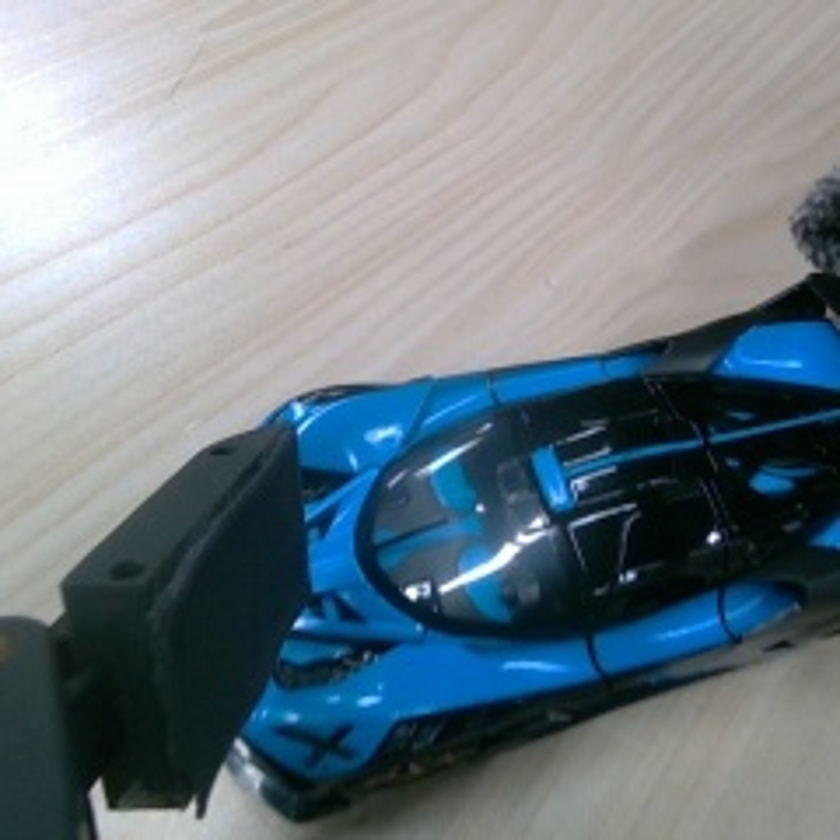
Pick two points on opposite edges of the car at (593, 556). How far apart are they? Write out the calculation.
Actual span: about 6.4 cm
Opposite edges: (525, 364), (643, 694)
Span in the image = sqrt((643 - 525)^2 + (694 - 364)^2) = 350 px
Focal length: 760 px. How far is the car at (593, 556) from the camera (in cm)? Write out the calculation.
Depth = focal length * actual span / span in the image = 760 * 6.4 / 350 = 13.9 cm
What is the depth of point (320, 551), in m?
0.126
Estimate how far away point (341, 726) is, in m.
0.111
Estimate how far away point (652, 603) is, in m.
0.125
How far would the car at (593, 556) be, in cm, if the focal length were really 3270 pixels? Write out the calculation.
Depth = focal length * actual span / span in the image = 3270 * 6.4 / 350 = 59.8 cm
